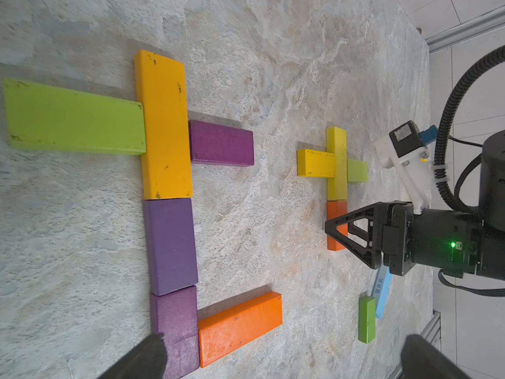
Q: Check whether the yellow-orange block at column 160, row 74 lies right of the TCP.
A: no
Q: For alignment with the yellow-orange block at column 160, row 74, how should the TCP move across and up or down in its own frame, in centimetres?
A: In gripper coordinates, pointing the fingers straight at the yellow-orange block at column 160, row 74 calls for a shift of 8.2 cm to the left and 8.4 cm up.
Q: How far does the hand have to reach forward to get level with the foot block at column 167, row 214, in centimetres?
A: The foot block at column 167, row 214 lies ahead of the gripper tips, along the gripper axis, by 8.4 cm.
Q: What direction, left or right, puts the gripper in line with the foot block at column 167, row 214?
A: Compared with the jaws, the foot block at column 167, row 214 is off to the left.
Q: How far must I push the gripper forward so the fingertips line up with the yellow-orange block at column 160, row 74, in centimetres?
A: Only counting the approach direction, the yellow-orange block at column 160, row 74 is forward of the fingertip plane by 12.0 cm.
